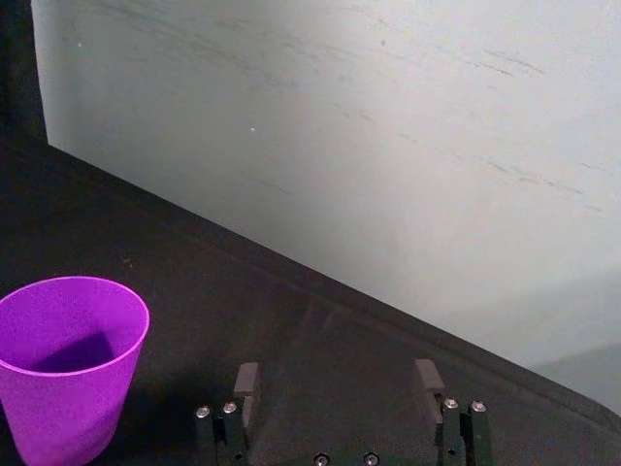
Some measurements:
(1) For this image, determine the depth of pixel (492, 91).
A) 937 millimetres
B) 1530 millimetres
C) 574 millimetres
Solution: C
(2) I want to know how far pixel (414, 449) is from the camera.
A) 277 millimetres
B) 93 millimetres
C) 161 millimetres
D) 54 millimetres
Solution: A
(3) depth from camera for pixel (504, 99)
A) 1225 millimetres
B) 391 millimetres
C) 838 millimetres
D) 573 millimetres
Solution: D
